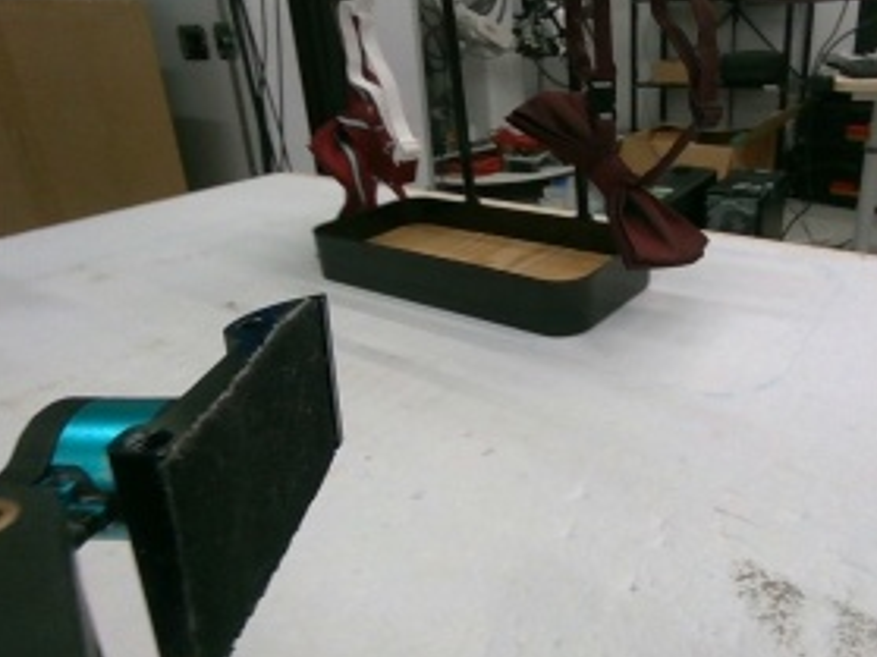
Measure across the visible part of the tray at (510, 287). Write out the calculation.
Physical size ~ 19.8 cm
Opposite edges: (317, 239), (643, 289)
Size in the image = sqrt((643 - 317)**2 + (289 - 239)**2) = 330 px
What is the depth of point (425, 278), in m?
0.375
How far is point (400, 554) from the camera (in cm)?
20.6
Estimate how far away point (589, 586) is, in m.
0.192
